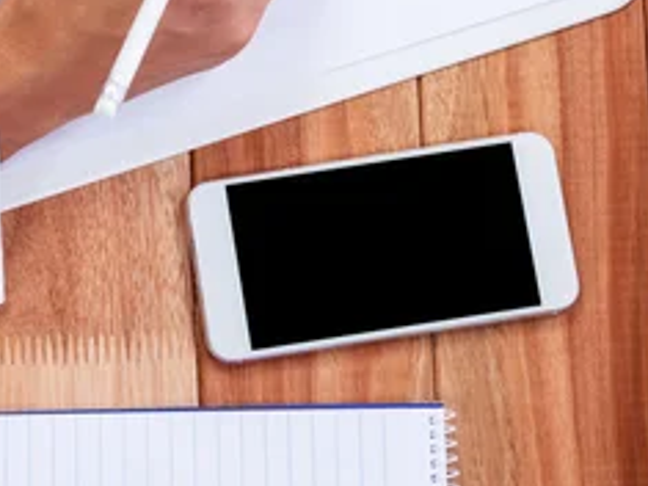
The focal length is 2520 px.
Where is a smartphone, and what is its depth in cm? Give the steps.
Location: (381, 247)
Endpoints: (199, 274), (566, 222)
Apparent span = √((566 − 199)² + (274 − 222)²) = 371 px
Real span ≈ 13.4 cm
Distance = focal length × real span / apparent span = 2520 × 13.4 / 371 = 91.0 cm
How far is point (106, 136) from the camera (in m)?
0.919
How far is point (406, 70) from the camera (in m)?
0.925
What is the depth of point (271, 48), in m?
0.922
